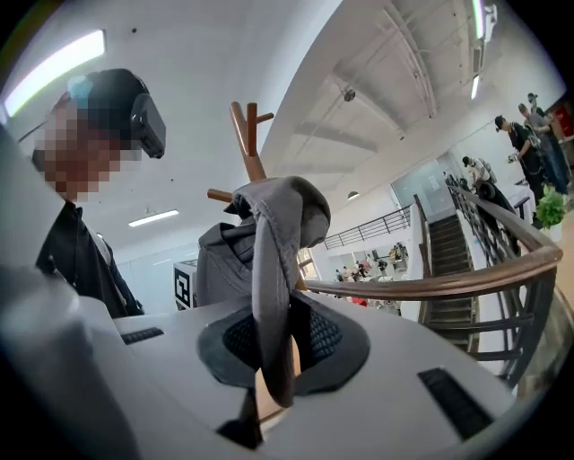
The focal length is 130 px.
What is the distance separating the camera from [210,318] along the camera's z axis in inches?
2.47

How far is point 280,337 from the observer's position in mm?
75

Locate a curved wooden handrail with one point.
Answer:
[448, 281]

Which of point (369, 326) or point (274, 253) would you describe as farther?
point (274, 253)

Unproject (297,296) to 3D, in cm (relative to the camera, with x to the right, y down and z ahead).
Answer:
(0.7, 4.8, 9.0)

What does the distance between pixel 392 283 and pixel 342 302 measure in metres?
0.518

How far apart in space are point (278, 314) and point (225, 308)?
0.111ft

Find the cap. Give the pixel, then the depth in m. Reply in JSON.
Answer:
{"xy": [270, 261], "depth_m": 0.085}

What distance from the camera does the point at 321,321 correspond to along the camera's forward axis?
69 mm

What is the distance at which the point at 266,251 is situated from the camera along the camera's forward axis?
0.086 meters

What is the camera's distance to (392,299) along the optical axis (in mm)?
376

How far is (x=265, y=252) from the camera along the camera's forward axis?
86 millimetres

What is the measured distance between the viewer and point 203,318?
0.202ft

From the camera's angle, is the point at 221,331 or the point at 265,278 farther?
the point at 265,278

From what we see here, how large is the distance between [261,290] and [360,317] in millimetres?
61

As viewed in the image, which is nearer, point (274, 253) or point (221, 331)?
point (221, 331)

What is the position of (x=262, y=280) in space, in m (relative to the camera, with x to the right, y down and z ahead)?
(-0.016, 0.033, 0.080)

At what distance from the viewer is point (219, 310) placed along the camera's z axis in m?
0.071

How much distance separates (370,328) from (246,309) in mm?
72
